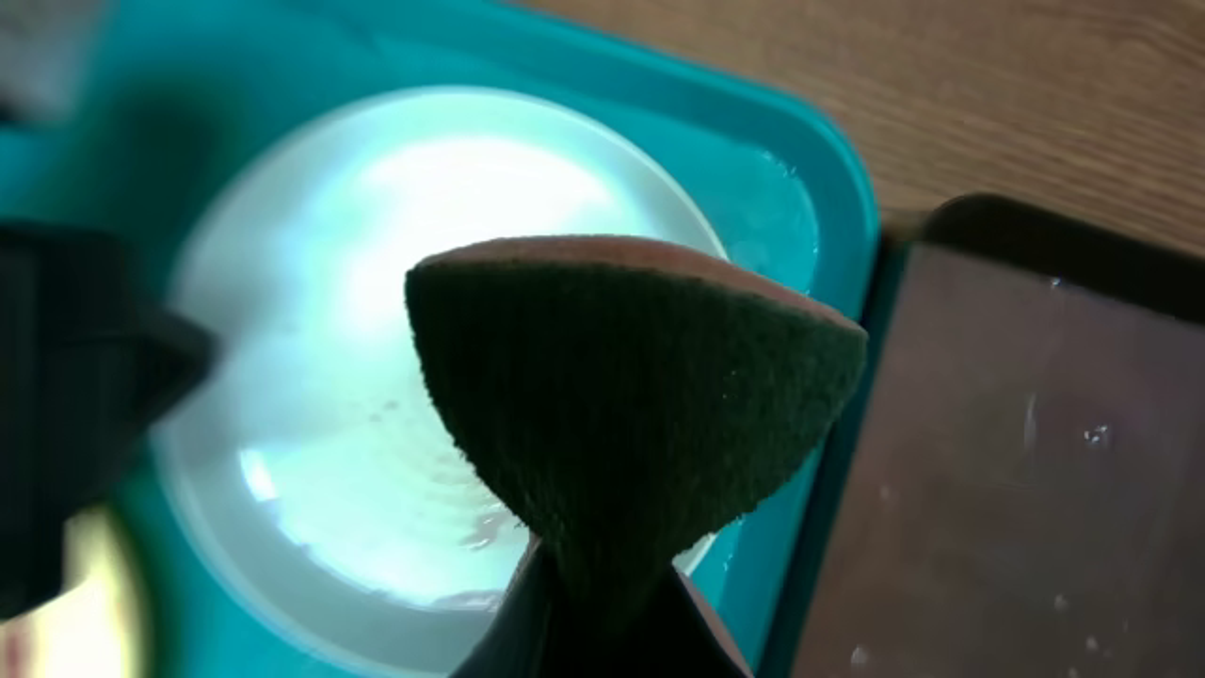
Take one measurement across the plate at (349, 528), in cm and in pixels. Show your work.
Physical span: about 19.1 cm
Opposite edges: (235, 595), (548, 103)
Span in pixels = sqrt((548 - 235)^2 + (595 - 103)^2) = 583 px
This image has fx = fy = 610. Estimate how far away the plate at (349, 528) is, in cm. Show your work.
Distance from the camera = focal length * physical span / span in pixels = 610 * 19.1 / 583 = 20.0 cm
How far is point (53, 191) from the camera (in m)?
0.195
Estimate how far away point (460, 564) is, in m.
0.204
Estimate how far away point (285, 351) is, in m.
0.201
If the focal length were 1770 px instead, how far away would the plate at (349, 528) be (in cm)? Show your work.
Distance from the camera = focal length * physical span / span in pixels = 1770 * 19.1 / 583 = 58.0 cm
